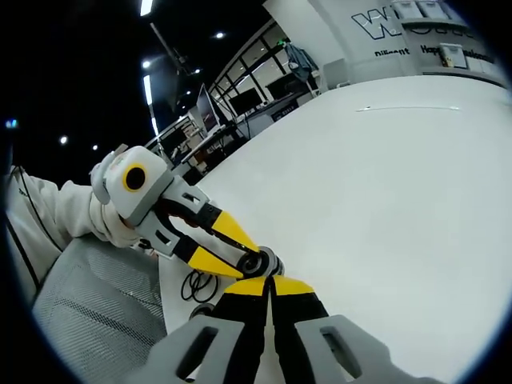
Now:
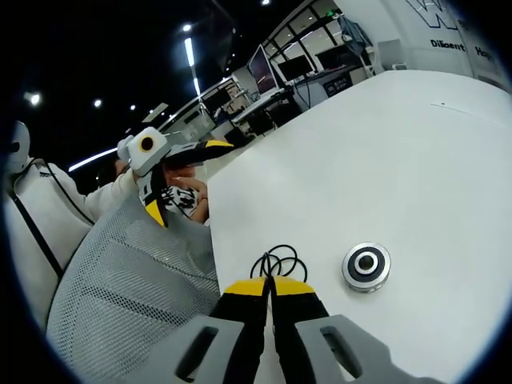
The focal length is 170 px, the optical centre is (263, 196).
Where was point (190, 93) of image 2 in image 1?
[149, 133]
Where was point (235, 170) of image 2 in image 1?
hidden
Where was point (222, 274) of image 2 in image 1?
[170, 297]
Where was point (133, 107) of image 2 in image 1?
[95, 147]
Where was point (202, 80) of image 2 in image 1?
[159, 119]
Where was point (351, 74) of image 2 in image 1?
[298, 100]
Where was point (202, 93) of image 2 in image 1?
[160, 133]
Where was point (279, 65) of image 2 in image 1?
[230, 100]
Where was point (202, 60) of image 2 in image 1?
[159, 99]
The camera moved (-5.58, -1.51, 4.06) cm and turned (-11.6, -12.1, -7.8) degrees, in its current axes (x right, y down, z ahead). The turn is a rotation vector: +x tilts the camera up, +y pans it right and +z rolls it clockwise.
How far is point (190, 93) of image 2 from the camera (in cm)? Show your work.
In image 1: (149, 133)
Lens distortion: too large to triangulate
Depth ≈ 428.0 cm
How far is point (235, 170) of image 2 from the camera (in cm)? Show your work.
In image 1: hidden, so can't triangulate
Depth ≈ 48.9 cm
